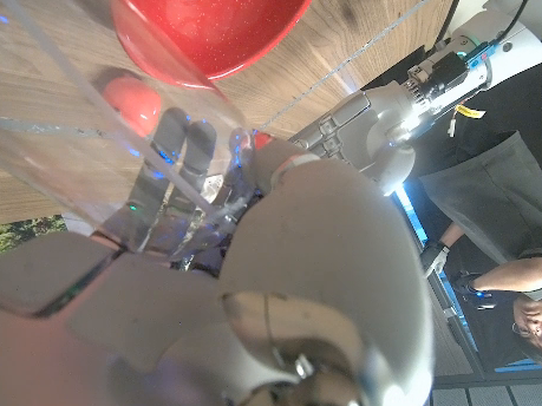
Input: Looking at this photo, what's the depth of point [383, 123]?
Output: 14.0in
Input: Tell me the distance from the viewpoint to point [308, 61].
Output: 17.9in
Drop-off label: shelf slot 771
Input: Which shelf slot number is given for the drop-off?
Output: Slot 771
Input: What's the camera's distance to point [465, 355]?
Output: 69.9in
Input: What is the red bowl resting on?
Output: The red bowl is on a wood-grain tabletop.
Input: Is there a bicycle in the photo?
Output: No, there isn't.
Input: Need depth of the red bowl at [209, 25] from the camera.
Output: 9.8in
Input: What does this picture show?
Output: A close-up view from a robot's wrist shows its grey hand by a clear plastic object over a wooden table with a red bowl and a round reddish item, with another robot hand and a person nearby.
